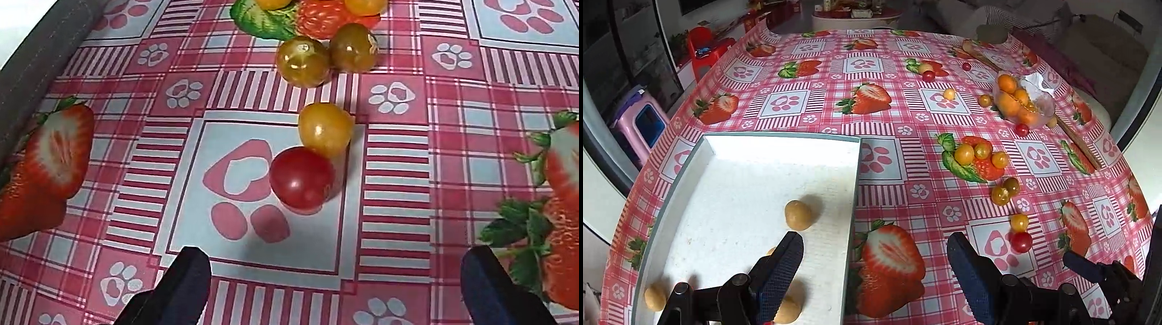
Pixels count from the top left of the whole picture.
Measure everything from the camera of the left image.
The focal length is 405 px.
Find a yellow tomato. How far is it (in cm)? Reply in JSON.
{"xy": [325, 128], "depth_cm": 14.5}
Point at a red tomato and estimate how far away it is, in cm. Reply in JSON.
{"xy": [302, 178], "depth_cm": 13.3}
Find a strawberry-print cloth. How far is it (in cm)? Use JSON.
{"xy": [529, 8], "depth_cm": 20.5}
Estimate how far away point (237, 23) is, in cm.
20.8
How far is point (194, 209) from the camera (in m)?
0.15
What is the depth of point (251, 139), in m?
0.17
